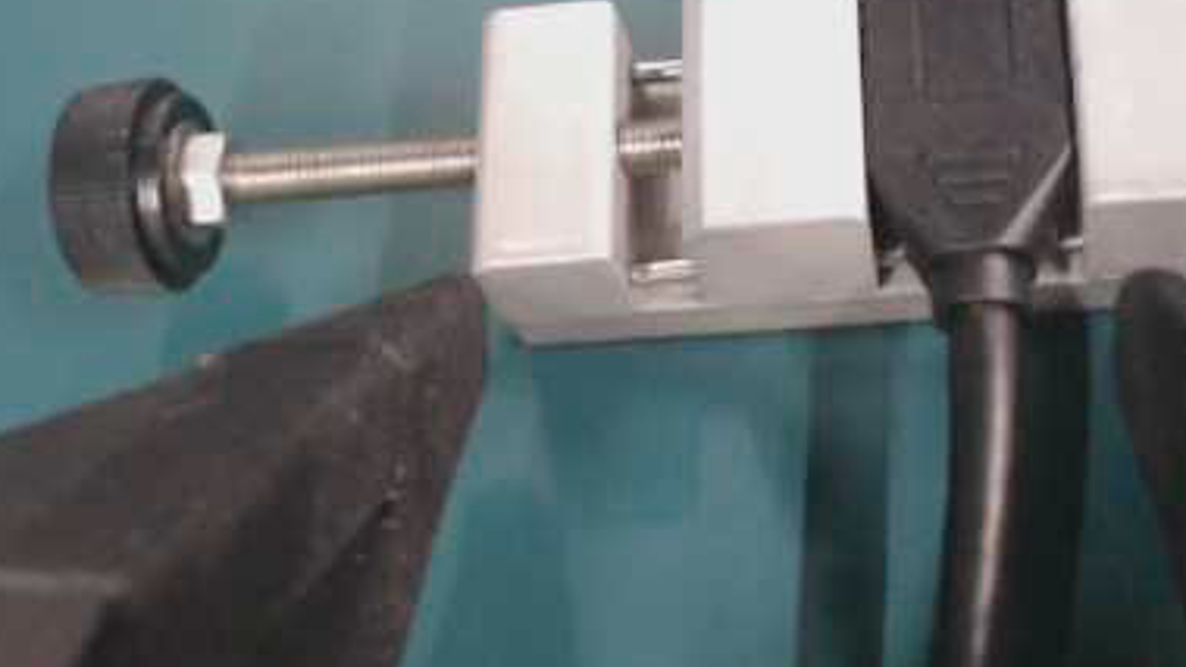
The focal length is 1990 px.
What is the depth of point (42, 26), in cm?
20.0
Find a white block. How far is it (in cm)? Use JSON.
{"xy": [1181, 189], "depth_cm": 15.1}
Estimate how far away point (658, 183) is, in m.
0.172
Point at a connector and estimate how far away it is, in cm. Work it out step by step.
Position in the image: (959, 7)
Opposite edges: (865, 126), (1071, 116)
Apparent size = sqrt((1071 - 865)^2 + (126 - 116)^2) = 206 px
Actual size: about 1.6 cm
Depth = focal length * actual size / apparent size = 1990 * 1.6 / 206 = 15.5 cm
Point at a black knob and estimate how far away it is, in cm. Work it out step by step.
Position in the image: (123, 227)
Opposite edges: (136, 82), (136, 289)
Apparent size = 289 - 82 = 207 px
Actual size: about 1.7 cm
Depth = focal length * actual size / apparent size = 1990 * 1.7 / 207 = 16.3 cm
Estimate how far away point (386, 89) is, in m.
0.191
